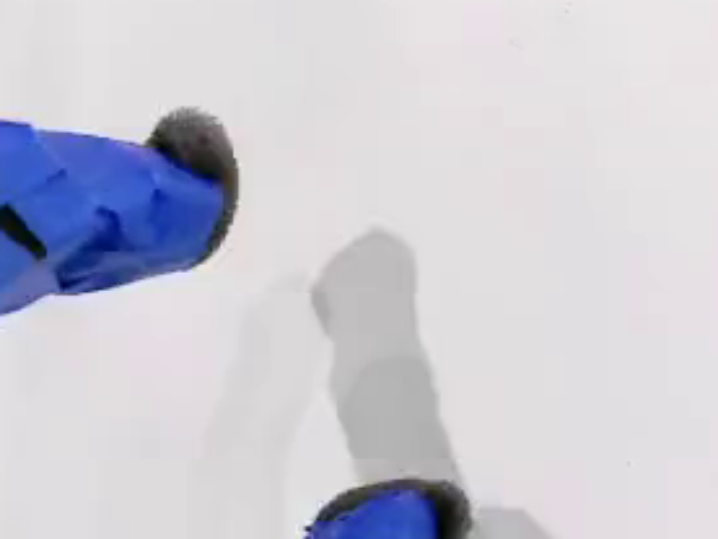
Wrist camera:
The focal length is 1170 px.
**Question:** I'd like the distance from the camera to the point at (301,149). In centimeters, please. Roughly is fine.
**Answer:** about 21 centimeters

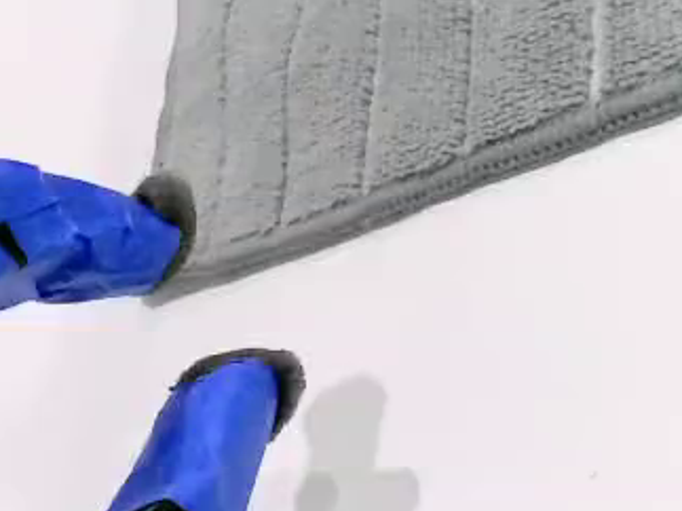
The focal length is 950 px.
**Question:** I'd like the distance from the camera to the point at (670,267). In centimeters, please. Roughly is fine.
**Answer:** about 16 centimeters

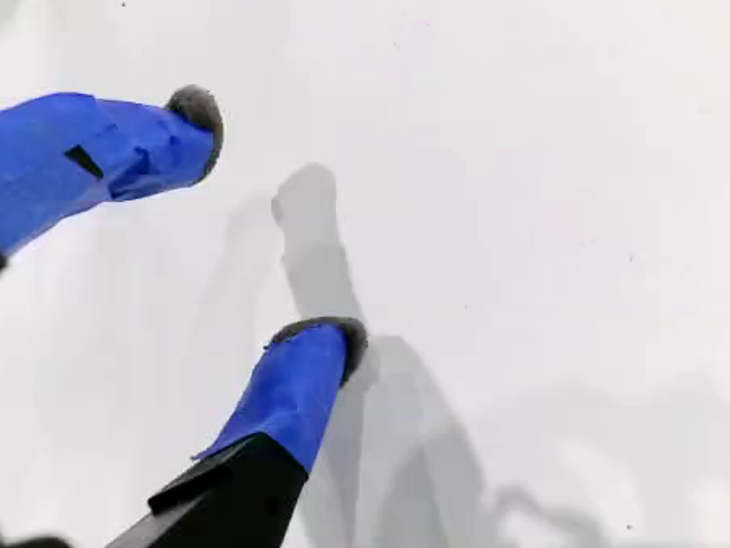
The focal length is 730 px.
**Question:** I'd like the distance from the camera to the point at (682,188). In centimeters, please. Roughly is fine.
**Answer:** about 13 centimeters

